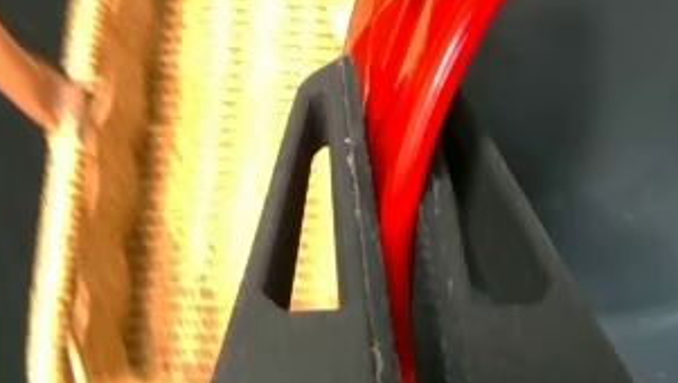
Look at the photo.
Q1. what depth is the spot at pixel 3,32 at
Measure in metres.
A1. It's about 0.168 metres away.

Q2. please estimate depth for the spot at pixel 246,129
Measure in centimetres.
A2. Roughly 26.7 centimetres.

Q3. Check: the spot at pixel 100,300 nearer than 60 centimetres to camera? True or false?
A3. True

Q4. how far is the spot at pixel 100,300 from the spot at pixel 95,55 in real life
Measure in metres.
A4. About 0.077 metres.

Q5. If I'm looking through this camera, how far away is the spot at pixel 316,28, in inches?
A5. It's 10.8 inches away.

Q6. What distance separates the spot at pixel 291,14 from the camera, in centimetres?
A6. Estimated at 27.4 centimetres.

